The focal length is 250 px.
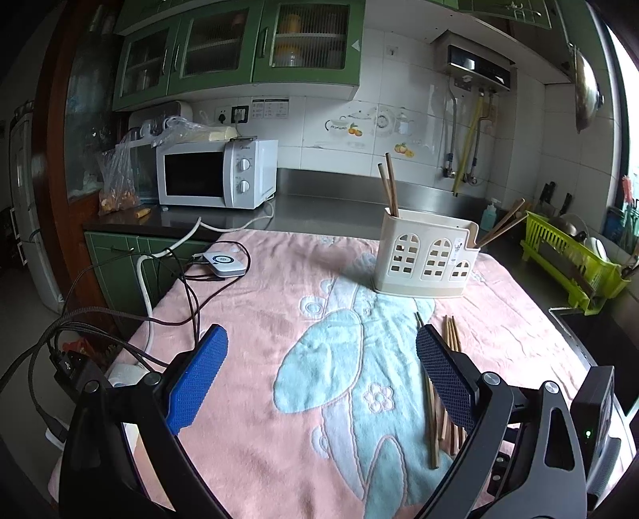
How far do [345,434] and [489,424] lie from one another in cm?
20.7

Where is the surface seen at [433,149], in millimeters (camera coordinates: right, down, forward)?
(543, -528, 1028)

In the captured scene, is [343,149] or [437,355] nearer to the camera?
[437,355]

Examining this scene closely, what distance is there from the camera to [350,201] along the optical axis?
3.649ft

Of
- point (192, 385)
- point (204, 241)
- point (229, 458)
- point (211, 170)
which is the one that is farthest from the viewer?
point (211, 170)

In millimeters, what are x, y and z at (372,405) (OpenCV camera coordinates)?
(56, 165, 237)

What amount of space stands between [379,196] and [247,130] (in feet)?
2.33

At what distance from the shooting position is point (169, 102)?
785 mm

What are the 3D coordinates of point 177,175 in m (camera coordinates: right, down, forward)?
(-0.552, -0.316, 0.785)

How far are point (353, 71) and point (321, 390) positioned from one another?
0.87 m

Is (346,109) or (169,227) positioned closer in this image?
(169,227)

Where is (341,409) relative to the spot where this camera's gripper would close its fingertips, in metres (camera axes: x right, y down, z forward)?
(0.021, 0.128, 0.100)

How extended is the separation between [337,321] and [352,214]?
62.1cm

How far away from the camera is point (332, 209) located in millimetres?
957

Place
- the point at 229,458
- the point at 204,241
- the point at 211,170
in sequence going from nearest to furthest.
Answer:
the point at 229,458, the point at 204,241, the point at 211,170

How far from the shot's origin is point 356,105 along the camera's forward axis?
0.96 m

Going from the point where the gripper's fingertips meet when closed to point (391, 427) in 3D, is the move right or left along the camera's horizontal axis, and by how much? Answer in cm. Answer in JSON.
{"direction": "right", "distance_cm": 7.4}

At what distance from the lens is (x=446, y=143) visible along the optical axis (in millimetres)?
1003

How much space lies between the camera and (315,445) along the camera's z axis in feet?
0.62

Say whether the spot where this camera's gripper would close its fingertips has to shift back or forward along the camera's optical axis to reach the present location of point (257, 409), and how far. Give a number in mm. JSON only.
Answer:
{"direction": "forward", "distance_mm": 87}

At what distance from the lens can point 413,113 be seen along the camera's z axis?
0.96 metres

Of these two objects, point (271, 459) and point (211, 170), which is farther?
point (211, 170)

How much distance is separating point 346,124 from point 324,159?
0.20m

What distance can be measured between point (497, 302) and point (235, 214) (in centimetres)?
81.2

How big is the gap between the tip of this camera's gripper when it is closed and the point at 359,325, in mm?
242

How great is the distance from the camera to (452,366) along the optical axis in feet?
0.25

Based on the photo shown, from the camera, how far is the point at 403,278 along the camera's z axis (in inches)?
16.54
